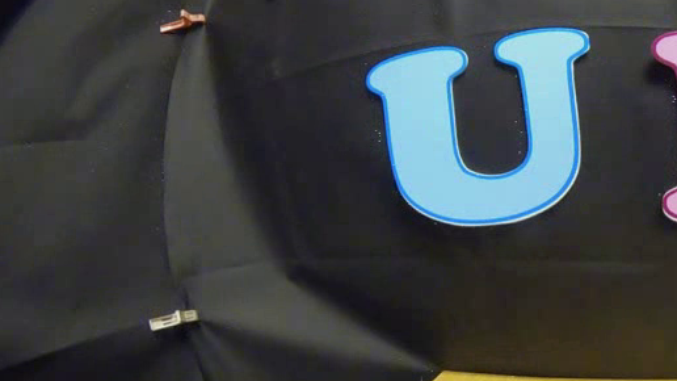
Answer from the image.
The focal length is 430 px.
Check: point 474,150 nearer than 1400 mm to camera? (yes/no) yes
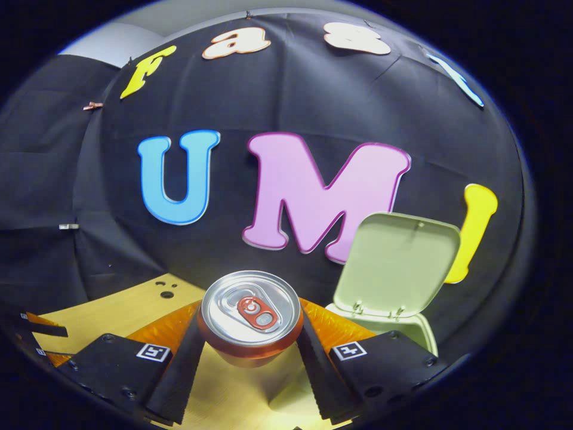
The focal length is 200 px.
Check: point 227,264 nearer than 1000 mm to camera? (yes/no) yes
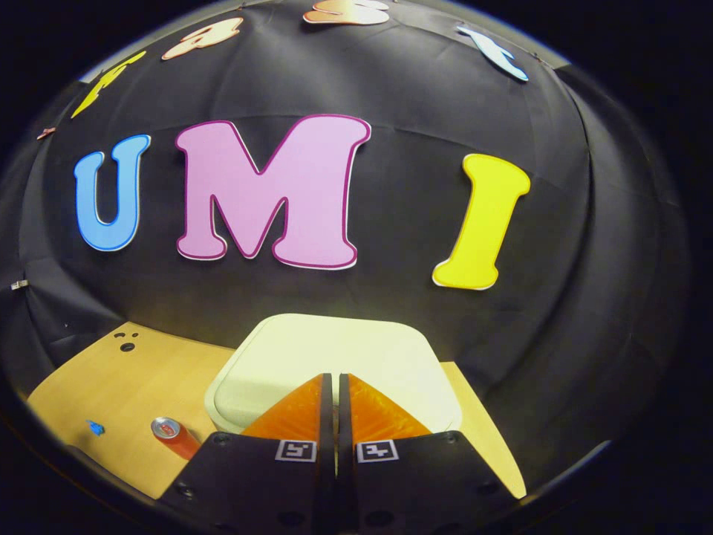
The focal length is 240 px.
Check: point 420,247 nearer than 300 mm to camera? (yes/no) no
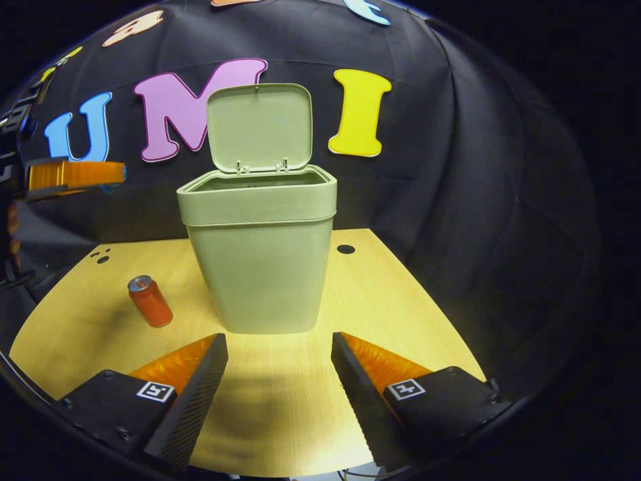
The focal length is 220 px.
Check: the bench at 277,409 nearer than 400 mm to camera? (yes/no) yes
